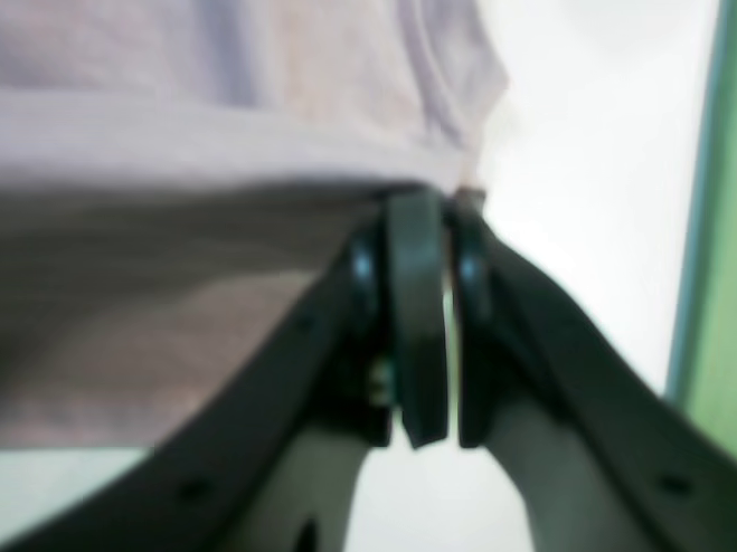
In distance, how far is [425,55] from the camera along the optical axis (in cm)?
18.4

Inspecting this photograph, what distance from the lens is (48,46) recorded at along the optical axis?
0.532 ft

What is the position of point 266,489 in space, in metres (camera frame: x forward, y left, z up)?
(0.061, 0.010, -0.021)

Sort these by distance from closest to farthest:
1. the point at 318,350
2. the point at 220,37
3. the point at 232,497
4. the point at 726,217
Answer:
the point at 232,497, the point at 318,350, the point at 220,37, the point at 726,217

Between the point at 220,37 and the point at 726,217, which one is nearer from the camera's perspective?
the point at 220,37

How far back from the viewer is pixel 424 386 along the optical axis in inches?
3.76

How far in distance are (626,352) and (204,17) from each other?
19.1 cm

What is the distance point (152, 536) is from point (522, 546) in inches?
8.31

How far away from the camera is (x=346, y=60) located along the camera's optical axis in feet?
0.59

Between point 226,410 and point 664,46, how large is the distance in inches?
9.24

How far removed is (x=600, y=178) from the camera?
0.23 meters

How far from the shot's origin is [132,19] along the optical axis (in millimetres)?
167

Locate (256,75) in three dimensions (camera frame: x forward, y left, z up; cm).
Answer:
(17.1, 2.9, 5.4)

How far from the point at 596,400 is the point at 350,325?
0.04 m

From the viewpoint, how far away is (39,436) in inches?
6.87

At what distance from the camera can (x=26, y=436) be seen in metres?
0.17

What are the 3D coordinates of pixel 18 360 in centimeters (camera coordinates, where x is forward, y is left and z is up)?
(16.7, 8.8, -2.2)

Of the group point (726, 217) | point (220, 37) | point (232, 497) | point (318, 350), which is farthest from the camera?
point (726, 217)

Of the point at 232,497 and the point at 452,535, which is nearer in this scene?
the point at 232,497

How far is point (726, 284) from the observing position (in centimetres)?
24.6

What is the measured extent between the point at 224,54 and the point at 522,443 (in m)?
0.13

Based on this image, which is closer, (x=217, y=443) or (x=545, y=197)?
(x=217, y=443)

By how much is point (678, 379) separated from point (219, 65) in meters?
0.21
